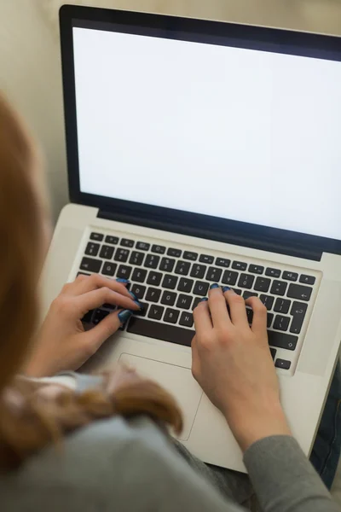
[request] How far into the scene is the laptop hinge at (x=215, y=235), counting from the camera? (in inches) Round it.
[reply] 42 in
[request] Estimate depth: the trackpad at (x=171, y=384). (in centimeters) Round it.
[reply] 100 cm
